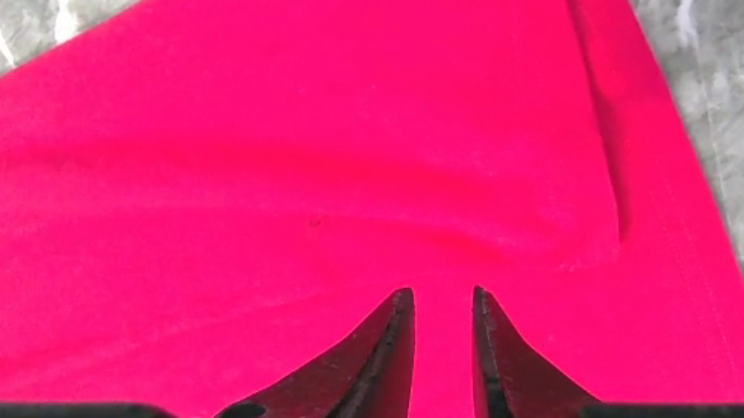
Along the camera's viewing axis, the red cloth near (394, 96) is 21.0 centimetres out.
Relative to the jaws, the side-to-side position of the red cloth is 1.9 centimetres to the left.
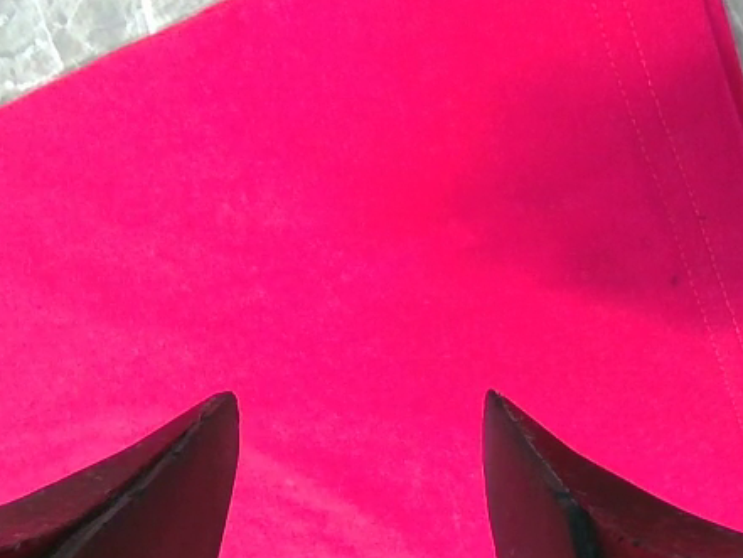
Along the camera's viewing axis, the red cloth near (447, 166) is 17.5 centimetres out.
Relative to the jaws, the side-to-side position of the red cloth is 2.2 centimetres to the right.
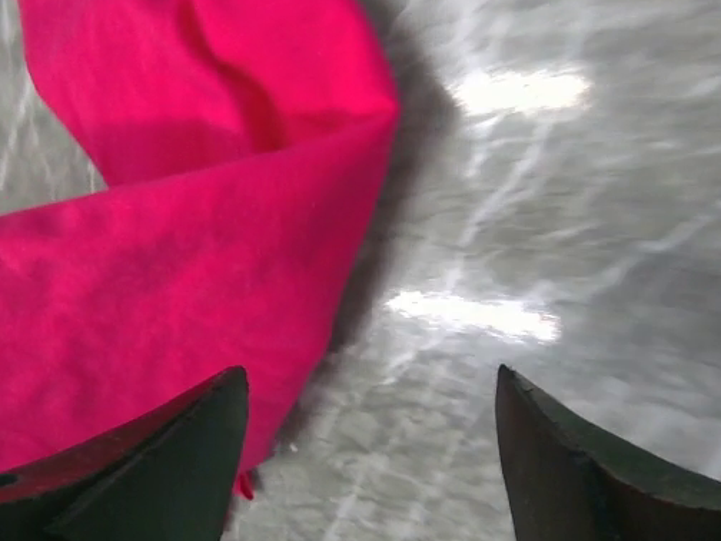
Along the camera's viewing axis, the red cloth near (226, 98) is 19.7 centimetres out.
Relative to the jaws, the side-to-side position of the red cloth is 5.3 centimetres to the left.
